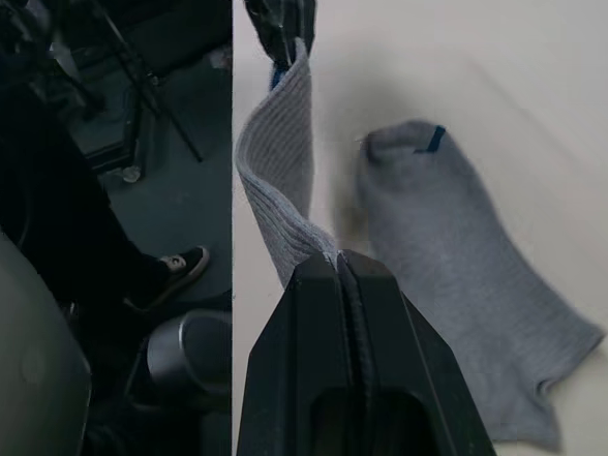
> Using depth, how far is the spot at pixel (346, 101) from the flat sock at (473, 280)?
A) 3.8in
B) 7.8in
B
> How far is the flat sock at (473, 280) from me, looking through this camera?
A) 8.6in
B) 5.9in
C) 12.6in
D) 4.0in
A
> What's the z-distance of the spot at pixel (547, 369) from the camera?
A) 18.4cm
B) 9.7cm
A
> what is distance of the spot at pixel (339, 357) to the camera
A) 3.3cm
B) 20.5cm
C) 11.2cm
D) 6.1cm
D
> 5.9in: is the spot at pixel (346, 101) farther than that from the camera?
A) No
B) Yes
B
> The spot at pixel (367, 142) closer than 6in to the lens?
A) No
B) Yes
A
